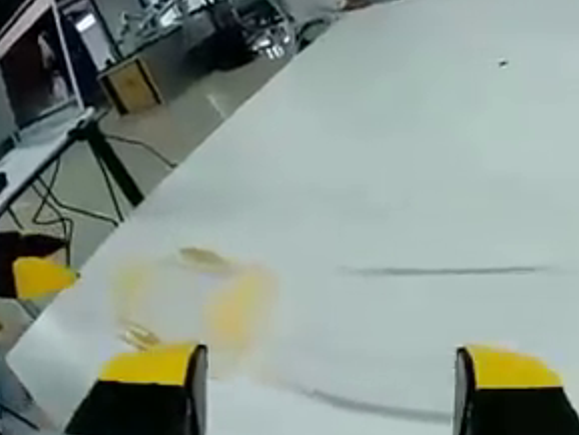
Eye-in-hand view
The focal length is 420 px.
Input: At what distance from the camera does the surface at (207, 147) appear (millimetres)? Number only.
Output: 697
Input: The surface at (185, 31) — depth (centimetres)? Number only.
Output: 436.4
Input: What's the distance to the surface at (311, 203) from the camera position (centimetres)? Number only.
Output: 42.7
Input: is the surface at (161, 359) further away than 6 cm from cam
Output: yes
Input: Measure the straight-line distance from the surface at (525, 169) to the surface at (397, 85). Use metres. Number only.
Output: 0.300
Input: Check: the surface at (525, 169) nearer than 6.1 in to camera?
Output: no
